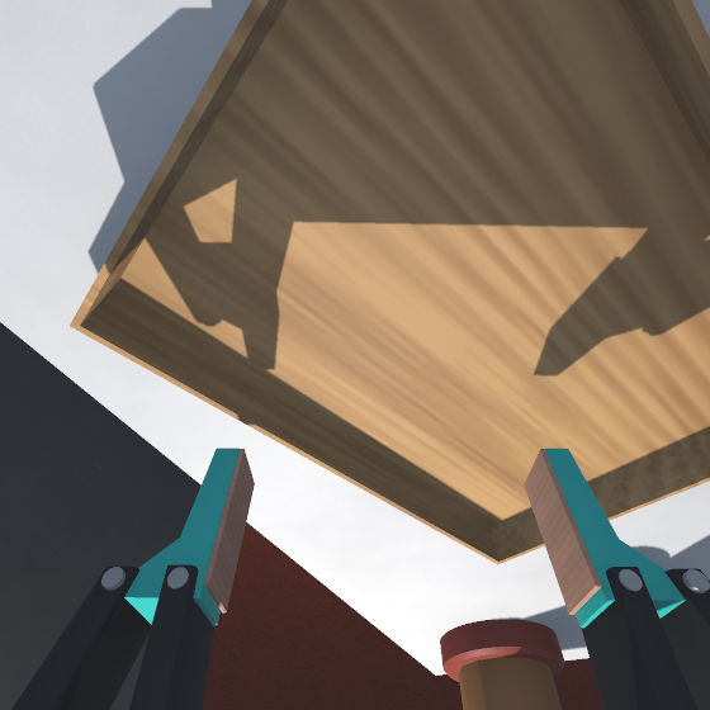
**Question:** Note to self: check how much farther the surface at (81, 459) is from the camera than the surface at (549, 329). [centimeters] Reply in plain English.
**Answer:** The difference in camera distance, the surface at (81, 459) minus the surface at (549, 329), is 38.2 cm.

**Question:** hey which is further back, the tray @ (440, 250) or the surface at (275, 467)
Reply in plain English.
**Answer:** Between the tray @ (440, 250) and the surface at (275, 467), the more distant from the lens is the surface at (275, 467).

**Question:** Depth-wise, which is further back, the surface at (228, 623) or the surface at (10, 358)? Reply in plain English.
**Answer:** Looking at the surface at (228, 623) and the surface at (10, 358), the one further back is the surface at (228, 623).

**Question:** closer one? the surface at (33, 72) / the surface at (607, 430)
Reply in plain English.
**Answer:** The surface at (33, 72) and the surface at (607, 430) differ in depth, and the closer of them is the surface at (33, 72).

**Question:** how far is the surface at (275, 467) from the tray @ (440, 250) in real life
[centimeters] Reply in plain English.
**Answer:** distance from the tray @ (440, 250) to the surface at (275, 467) is roughly 12.7 cm

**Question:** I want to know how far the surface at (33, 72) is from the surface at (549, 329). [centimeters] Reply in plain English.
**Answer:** Measured point to point, the surface at (33, 72) and the surface at (549, 329) are 16.0 cm apart.

